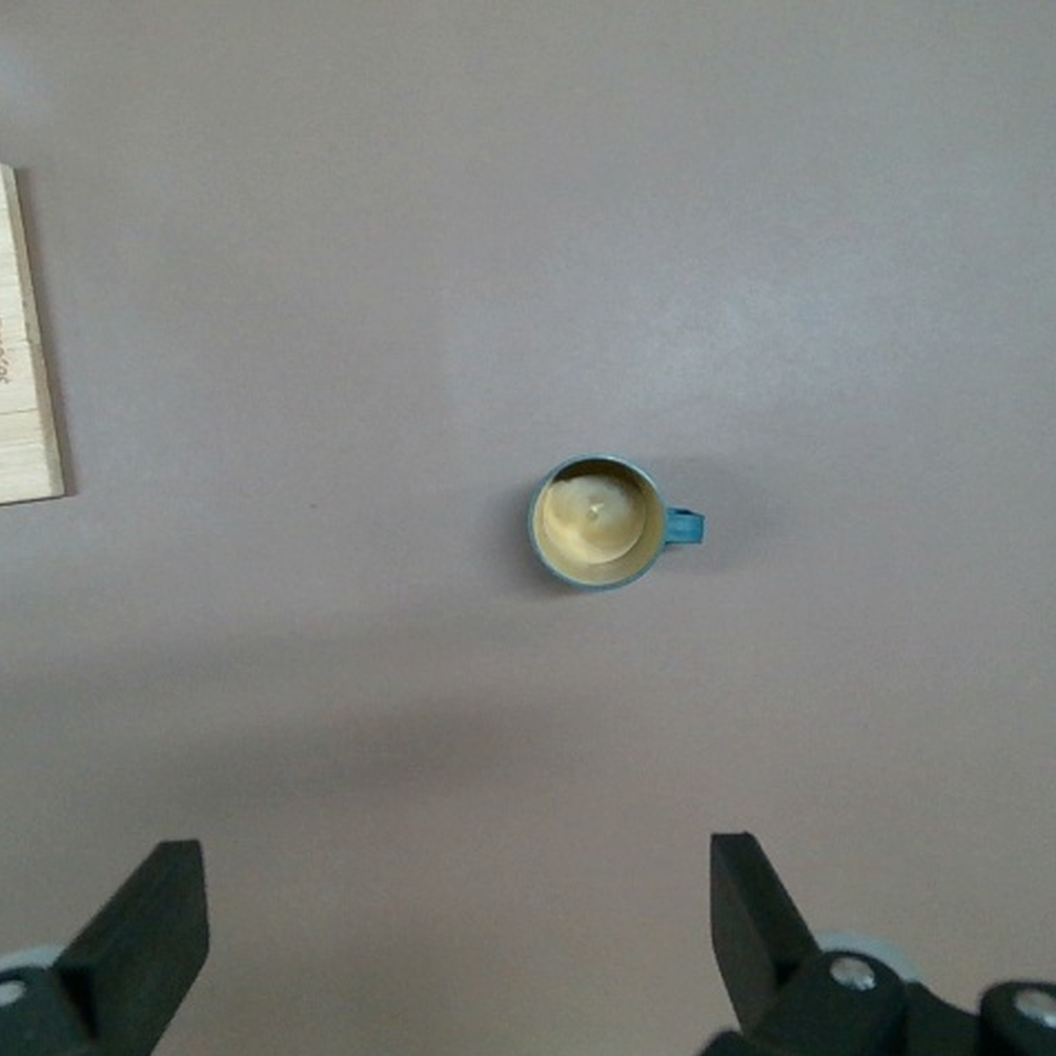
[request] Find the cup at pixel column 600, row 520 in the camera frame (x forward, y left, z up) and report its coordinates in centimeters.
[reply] (60.8, -5.6, 1.1)
